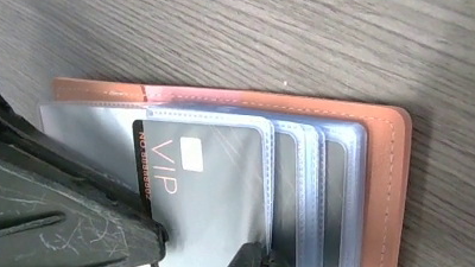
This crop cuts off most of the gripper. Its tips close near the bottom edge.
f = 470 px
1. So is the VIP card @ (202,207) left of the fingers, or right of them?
left
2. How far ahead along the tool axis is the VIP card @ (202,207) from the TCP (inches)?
0.7 inches
